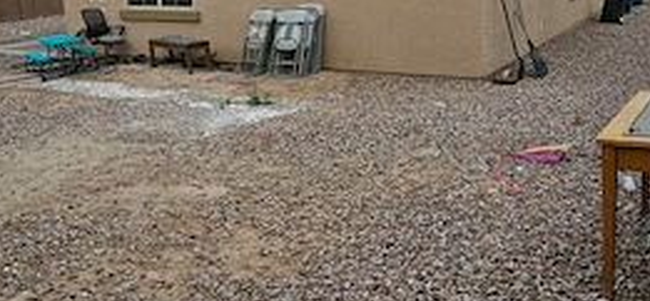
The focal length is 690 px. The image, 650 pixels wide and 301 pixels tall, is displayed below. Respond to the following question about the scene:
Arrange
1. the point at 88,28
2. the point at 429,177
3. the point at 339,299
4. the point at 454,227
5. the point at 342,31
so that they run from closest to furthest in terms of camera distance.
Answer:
the point at 339,299, the point at 454,227, the point at 429,177, the point at 342,31, the point at 88,28

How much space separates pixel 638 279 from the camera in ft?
11.0

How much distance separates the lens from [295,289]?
3.46 metres

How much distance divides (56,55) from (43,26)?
6.68 m

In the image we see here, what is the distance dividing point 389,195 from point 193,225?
1.33 metres

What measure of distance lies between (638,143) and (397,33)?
6.23 metres

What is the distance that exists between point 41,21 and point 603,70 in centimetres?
1531

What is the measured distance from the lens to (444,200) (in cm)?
460

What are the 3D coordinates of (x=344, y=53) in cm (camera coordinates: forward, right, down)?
(942, 28, -135)

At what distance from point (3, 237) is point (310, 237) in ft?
6.13

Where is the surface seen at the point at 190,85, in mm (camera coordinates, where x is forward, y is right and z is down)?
(9207, -1797, -884)

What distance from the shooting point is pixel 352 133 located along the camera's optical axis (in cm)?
646

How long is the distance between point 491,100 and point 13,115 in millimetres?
5274

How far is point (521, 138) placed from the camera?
5997 mm

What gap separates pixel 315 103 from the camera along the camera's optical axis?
309 inches

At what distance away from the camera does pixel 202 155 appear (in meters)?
5.89

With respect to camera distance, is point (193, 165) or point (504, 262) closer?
point (504, 262)

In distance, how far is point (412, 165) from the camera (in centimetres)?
540

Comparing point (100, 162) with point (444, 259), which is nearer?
point (444, 259)

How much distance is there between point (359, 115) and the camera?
7133 millimetres

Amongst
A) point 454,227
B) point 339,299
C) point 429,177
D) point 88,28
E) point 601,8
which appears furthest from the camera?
point 601,8

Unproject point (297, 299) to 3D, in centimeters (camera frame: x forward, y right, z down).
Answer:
(336, -13, 70)

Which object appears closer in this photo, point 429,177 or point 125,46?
point 429,177
